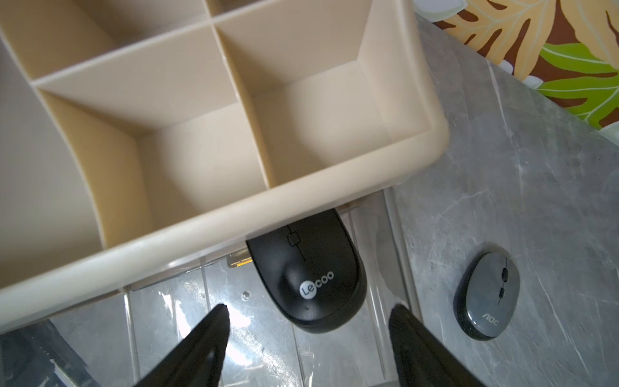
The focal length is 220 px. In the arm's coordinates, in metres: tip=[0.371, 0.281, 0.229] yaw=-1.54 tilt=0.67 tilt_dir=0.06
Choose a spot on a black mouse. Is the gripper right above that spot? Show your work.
Black mouse: pixel (311, 278)
Going straight down, the gripper lands at: (310, 301)
Gap right in the image ~ 0.000 m
Gap up in the image ~ 0.012 m
Image right, in the arm's axes = (cos(yaw), sin(yaw)) = (cos(-1.54), sin(-1.54)) = (0.031, -1.000)
Image up, in the arm's axes = (-sin(yaw), cos(yaw)) = (1.000, 0.031)
Move = gap right * image right + gap up * image up = 0.000 * (0.031, -1.000) + 0.012 * (1.000, 0.031) = (0.012, 0.000) m
New position = tip + move = (0.371, 0.281) + (0.012, 0.000) = (0.383, 0.281) m
Distance to move = sqrt(0.012**2 + 0.000**2) = 0.012 m
Lined up (within 0.02 m)? 0.012 < 0.02, so yes
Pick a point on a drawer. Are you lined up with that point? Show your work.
Drawer: pixel (187, 302)
Going straight down, the gripper lands at: (310, 301)
Gap right in the image ~ -0.178 m
Gap up in the image ~ -0.050 m
Image right, in the arm's axes = (cos(yaw), sin(yaw)) = (cos(-1.54), sin(-1.54)) = (0.031, -1.000)
Image up, in the arm's axes = (-sin(yaw), cos(yaw)) = (1.000, 0.031)
Move = gap right * image right + gap up * image up = -0.178 * (0.031, -1.000) + (-0.050) * (1.000, 0.031) = (-0.056, 0.176) m
New position = tip + move = (0.371, 0.281) + (-0.056, 0.176) = (0.315, 0.457) m
Distance to move = sqrt((-0.056)**2 + 0.176**2) = 0.185 m
Lined up (within 0.02 m)? 0.185 >= 0.02, so no
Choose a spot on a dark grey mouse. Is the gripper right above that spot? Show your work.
Dark grey mouse: pixel (487, 294)
Going straight down, the gripper lands at: (310, 301)
Gap right in the image ~ 0.215 m
Gap up in the image ~ -0.029 m, after correcting for the viewing angle (in raw pixels, the point is above the landing spot)
Image right, in the arm's axes = (cos(yaw), sin(yaw)) = (cos(-1.54), sin(-1.54)) = (0.031, -1.000)
Image up, in the arm's axes = (-sin(yaw), cos(yaw)) = (1.000, 0.031)
Move = gap right * image right + gap up * image up = 0.215 * (0.031, -1.000) + (-0.029) * (1.000, 0.031) = (-0.022, -0.216) m
New position = tip + move = (0.371, 0.281) + (-0.022, -0.216) = (0.349, 0.065) m
Distance to move = sqrt((-0.022)**2 + (-0.216)**2) = 0.217 m
Lined up (within 0.02 m)? 0.217 >= 0.02, so no
